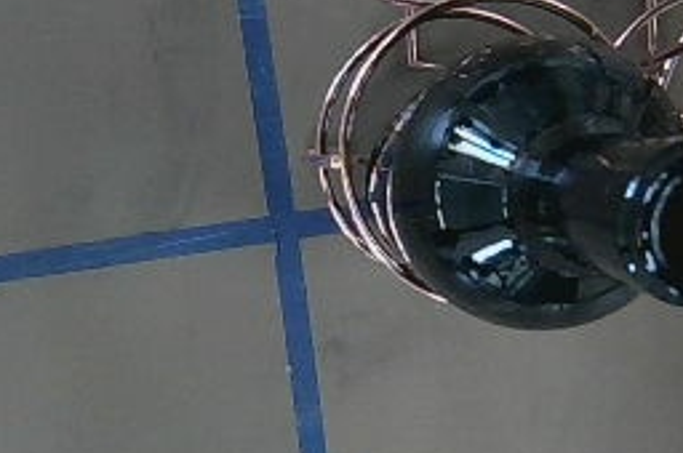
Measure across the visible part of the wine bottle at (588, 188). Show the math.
Physical size: about 6.7 cm
Edge pixels: (493, 321), (660, 89)
Size in the image = sqrt((660 - 493)^2 + (321 - 89)^2) = 286 px
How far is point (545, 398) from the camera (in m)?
0.463
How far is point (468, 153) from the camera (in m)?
0.285
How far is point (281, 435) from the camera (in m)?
0.462
